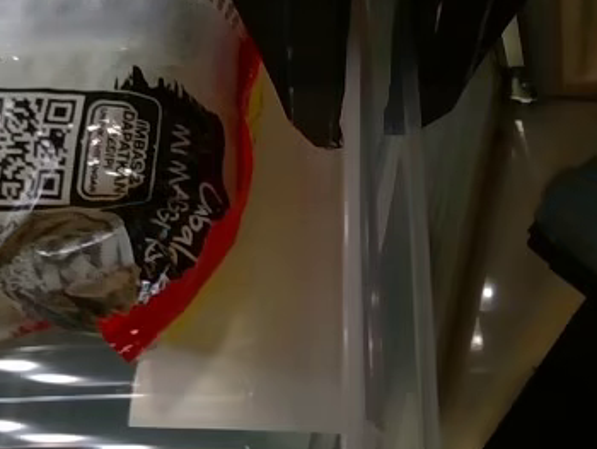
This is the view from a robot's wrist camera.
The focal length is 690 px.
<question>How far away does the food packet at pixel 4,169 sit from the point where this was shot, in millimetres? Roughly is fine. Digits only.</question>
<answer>88</answer>
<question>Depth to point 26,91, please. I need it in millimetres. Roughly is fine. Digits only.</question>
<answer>88</answer>
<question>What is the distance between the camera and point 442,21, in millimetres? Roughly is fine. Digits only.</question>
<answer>78</answer>
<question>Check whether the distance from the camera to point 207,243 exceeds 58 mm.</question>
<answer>yes</answer>
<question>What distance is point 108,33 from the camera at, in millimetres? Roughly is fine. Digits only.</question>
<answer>90</answer>
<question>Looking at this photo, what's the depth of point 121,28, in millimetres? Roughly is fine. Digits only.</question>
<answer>90</answer>
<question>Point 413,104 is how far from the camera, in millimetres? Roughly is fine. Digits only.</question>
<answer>86</answer>
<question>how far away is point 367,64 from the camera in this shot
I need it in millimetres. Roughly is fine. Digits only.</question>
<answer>86</answer>
